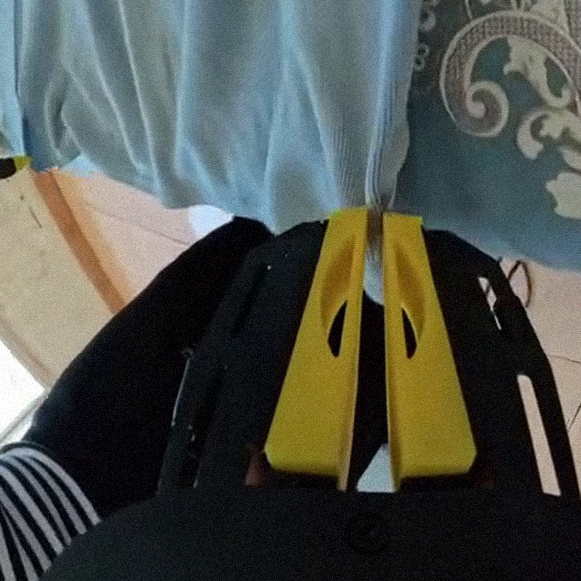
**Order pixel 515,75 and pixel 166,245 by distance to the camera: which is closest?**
Pixel 515,75.

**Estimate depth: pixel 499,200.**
219 millimetres.

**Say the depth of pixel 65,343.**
4152 millimetres.

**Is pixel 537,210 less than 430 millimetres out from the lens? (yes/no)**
Yes.

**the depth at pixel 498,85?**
177 millimetres.

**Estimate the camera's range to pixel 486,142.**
203 millimetres.

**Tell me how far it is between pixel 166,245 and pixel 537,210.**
2589 millimetres.

